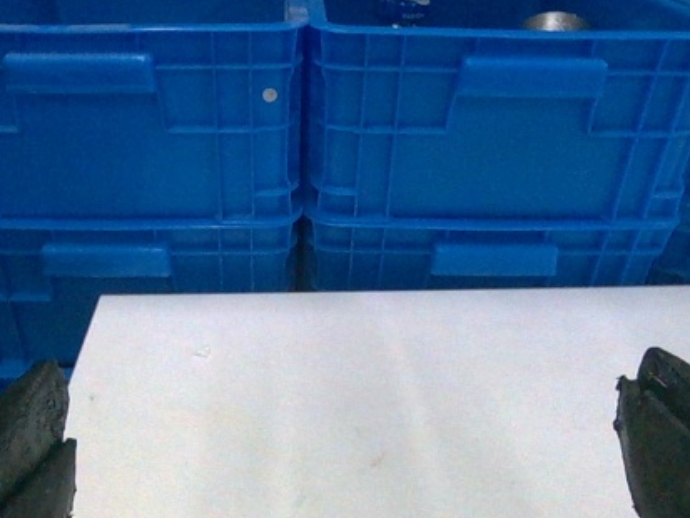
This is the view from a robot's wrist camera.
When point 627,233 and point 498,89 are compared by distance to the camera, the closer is point 498,89.
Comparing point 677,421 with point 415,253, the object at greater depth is point 415,253.
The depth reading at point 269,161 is 0.510 m.
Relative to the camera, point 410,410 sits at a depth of 0.447 m.
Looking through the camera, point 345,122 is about 0.505 m away.
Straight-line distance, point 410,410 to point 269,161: 0.209 m.
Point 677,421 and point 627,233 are 0.522 m apart.
